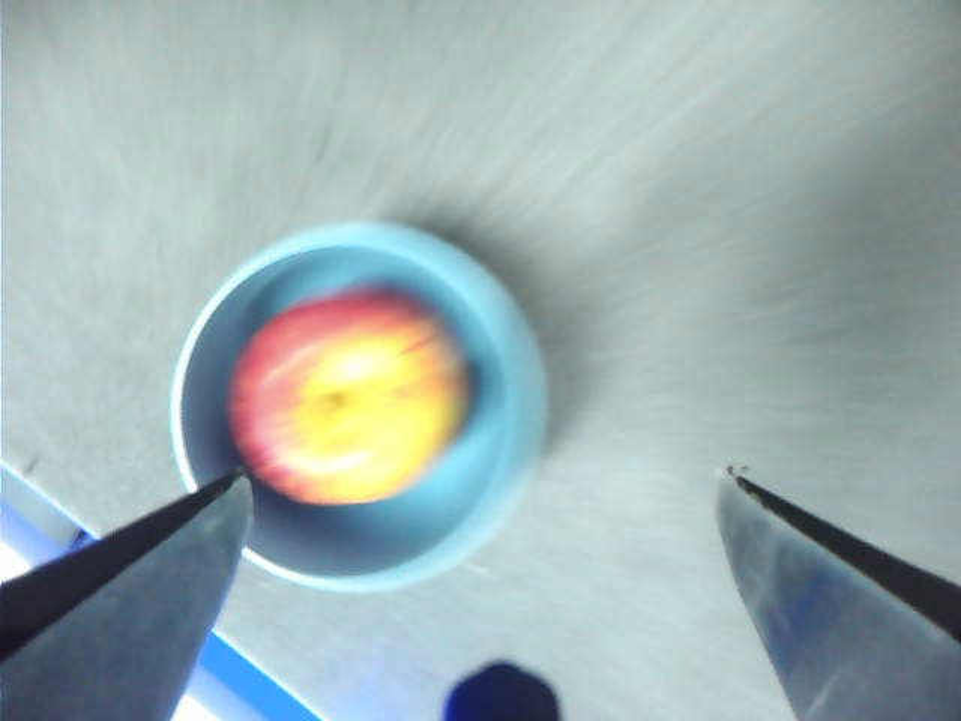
Give the lateral move that would center the gripper on the apple.
Something like 46 mm to the left.
Estimate depth: the blue bowl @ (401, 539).
It's 246 mm away.
Which direction and how far sideways to align the fingertips with the blue bowl?
For the blue bowl: 33 mm to the left.
Quick one: in the hand's frame, is the blue bowl up or down from the tool line, and how far?
Moving 78 mm down aligns it.
How far does the hand have to reach forward to get level with the apple?
Roughly 84 mm ahead of the tips.
